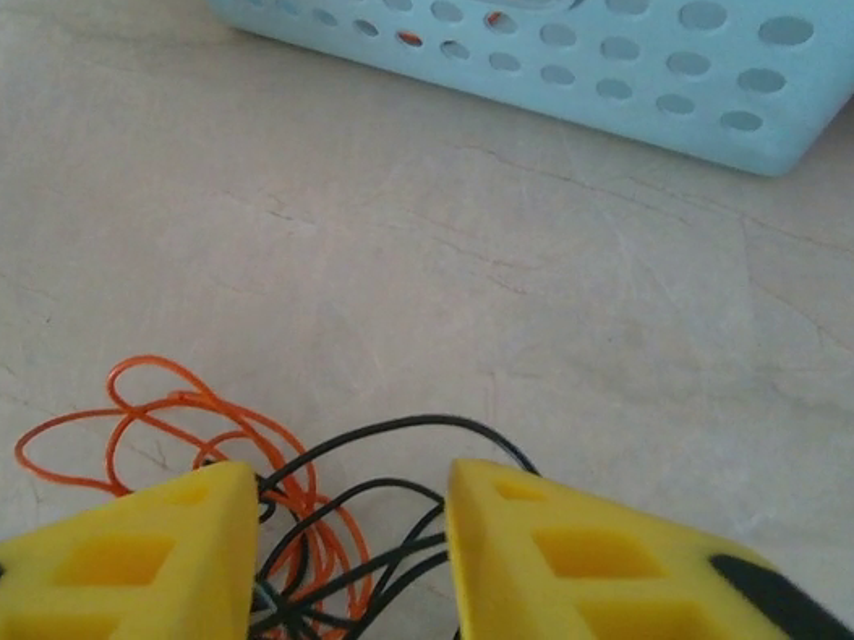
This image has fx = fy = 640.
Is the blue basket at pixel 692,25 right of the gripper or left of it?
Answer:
Right
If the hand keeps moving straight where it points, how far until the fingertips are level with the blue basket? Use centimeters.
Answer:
Approximately 6.8 cm
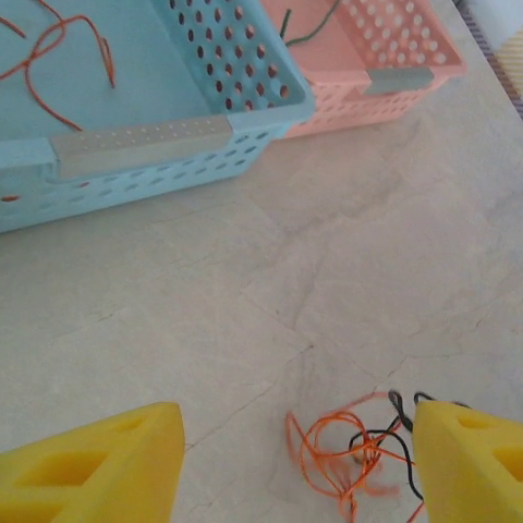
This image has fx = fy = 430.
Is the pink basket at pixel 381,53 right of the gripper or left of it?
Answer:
Right
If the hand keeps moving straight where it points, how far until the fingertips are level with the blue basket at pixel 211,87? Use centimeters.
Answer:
Approximately 25.4 cm
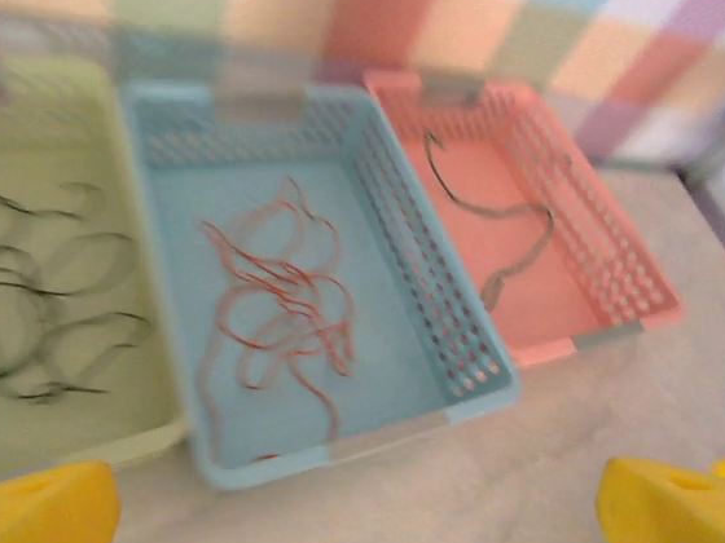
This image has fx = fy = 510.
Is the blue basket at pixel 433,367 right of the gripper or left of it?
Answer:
Right
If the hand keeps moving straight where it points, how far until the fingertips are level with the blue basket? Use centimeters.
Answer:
Approximately 27.6 cm
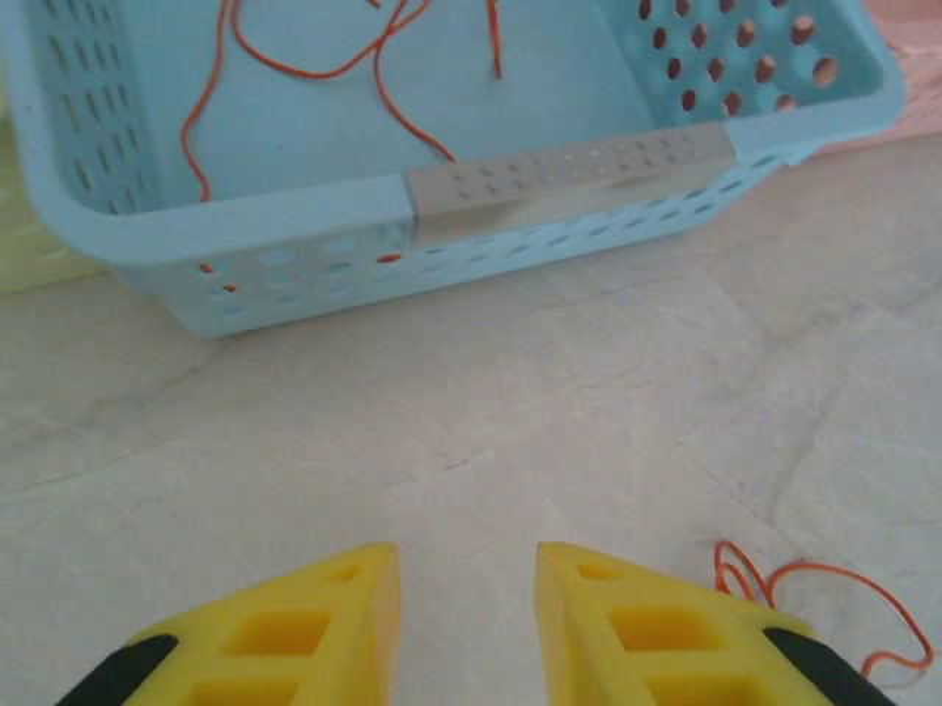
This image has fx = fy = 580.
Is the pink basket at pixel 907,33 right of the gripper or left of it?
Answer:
Right
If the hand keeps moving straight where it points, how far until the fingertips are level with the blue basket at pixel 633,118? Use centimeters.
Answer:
Approximately 18.6 cm
